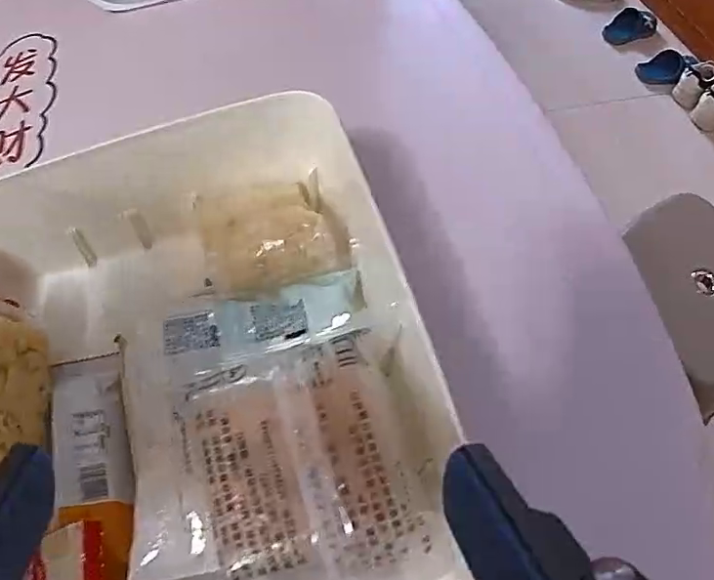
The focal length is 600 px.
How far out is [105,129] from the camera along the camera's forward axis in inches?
15.91

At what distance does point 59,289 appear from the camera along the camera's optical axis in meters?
0.328

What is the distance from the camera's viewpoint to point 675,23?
1.577 m

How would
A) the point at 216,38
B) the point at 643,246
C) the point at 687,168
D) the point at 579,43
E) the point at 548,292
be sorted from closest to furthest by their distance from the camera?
the point at 548,292
the point at 216,38
the point at 643,246
the point at 687,168
the point at 579,43

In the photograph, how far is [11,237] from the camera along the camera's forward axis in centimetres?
29.8

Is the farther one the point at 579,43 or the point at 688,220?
the point at 579,43

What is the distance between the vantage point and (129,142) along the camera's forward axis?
0.279 m

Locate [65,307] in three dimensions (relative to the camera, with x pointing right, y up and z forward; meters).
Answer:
(-0.170, -0.010, 0.322)

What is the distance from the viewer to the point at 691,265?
0.701 metres

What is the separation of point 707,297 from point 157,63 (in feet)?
2.256

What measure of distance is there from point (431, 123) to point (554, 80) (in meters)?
1.271

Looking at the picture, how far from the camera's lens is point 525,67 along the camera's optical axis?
1504 millimetres

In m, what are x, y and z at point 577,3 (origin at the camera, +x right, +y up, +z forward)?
(0.750, 0.906, 1.684)

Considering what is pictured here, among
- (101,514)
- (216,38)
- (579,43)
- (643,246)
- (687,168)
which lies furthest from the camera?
(579,43)

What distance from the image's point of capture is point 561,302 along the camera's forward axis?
1.059 feet

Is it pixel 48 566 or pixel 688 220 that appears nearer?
pixel 48 566

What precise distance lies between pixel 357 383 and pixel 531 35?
1653 millimetres

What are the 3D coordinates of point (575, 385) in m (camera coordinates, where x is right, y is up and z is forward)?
(0.117, -0.049, 0.298)

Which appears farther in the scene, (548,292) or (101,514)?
(548,292)

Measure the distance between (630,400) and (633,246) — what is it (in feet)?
1.606

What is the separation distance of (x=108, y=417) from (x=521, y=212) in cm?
26.2

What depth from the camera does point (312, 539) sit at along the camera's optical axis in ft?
0.623

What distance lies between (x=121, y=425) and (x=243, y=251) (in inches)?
4.18
